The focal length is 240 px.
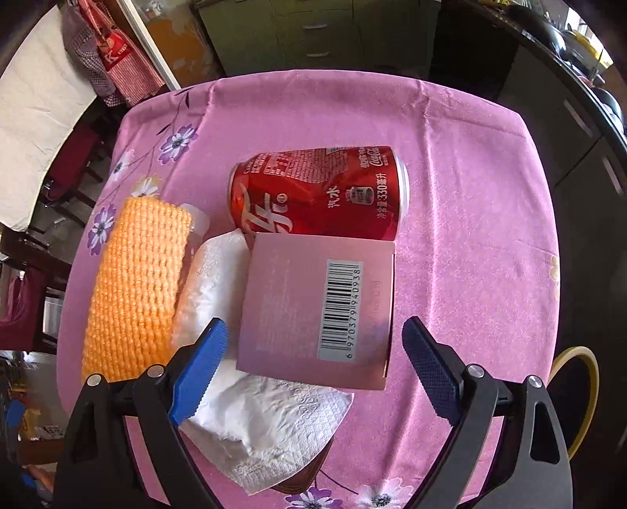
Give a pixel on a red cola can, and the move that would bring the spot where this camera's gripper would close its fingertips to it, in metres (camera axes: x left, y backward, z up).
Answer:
(321,192), offset (-0.004, 0.002, 0.072)

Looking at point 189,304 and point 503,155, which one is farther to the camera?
point 503,155

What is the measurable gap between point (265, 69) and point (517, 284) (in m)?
1.70

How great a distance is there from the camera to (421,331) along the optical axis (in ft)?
0.30

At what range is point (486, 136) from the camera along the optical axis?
0.18m

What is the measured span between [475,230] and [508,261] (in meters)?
0.04

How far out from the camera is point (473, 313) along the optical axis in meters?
0.15

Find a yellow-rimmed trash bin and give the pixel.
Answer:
(576, 396)

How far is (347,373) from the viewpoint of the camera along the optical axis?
4.02 inches

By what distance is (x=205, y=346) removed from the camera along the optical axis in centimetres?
8.9

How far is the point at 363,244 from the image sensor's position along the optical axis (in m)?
0.12

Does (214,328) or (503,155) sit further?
(503,155)

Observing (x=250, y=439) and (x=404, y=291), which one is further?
(x=404, y=291)

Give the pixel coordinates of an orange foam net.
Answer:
(137, 285)

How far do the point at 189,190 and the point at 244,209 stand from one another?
0.396ft

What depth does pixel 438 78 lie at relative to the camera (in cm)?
86.9

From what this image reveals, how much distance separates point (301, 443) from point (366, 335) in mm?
73

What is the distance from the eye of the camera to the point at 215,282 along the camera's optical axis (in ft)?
0.43

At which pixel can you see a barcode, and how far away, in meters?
(340,311), 0.111 meters

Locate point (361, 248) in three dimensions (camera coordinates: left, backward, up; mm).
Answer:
(-24, -118, 5)

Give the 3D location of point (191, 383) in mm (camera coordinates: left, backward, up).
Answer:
(44, -72, -46)
